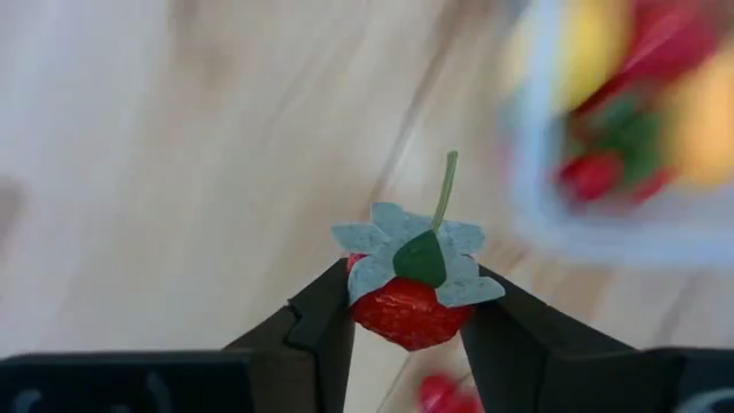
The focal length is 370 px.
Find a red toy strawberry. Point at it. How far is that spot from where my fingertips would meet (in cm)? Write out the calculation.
Where the fingertips would meet: at (404, 275), depth ≈ 11.0 cm
Red toy strawberry: at (419, 287), depth ≈ 8.0 cm
Forward = object depth - fingertip depth = 8.0 - 11.0 = -3.0 cm
Right of the fingertips ≈ 0.0 cm
Down from the fingertips ≈ -0.3 cm
Total distance = sqrt(forward^2 + right^2 + down^2) = sqrt((-3.0)^2 + 0.0^2 + (-0.3)^2) = 3.0 cm
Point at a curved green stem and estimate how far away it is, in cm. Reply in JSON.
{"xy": [452, 156], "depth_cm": 18.8}
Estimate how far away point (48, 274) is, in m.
0.173
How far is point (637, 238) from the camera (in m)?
0.206
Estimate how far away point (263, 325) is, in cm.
6.7
